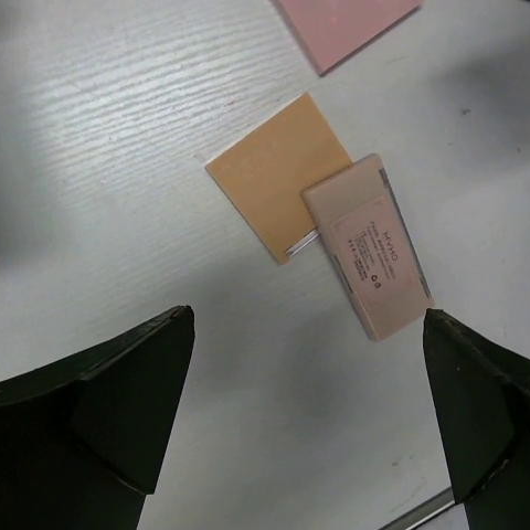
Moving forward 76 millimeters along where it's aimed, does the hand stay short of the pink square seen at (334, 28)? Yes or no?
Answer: yes
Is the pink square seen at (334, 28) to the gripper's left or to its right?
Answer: With respect to the fingers, the pink square seen at (334, 28) is located on the right.
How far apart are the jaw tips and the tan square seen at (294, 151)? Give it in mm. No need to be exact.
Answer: The straight-line distance between the gripper tips and the tan square seen at (294, 151) is 117 millimeters.
